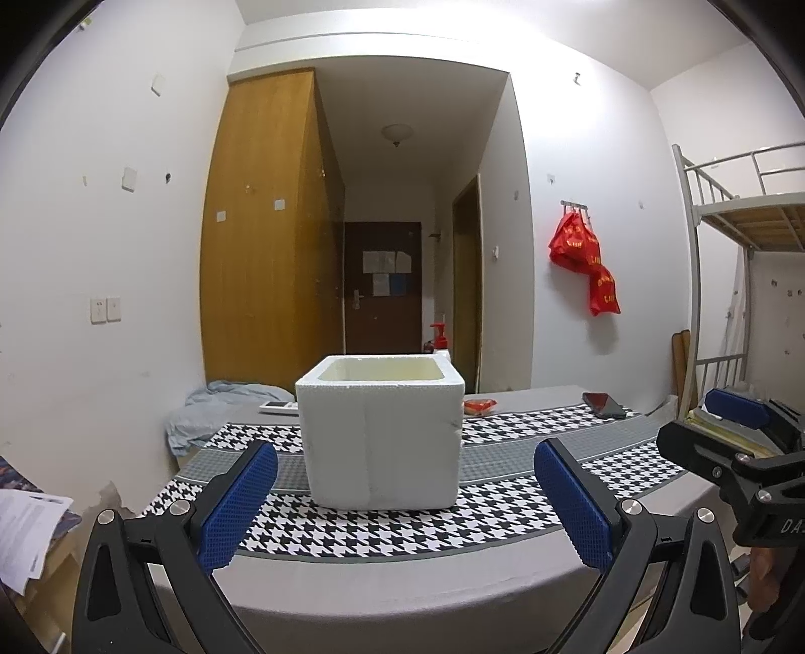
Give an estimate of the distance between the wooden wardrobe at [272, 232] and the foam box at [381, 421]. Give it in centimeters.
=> 151.0 cm.
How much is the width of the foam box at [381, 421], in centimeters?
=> 17.3 cm.
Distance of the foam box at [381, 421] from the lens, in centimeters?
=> 31.5 cm.
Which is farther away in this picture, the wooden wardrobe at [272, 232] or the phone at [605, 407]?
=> The wooden wardrobe.
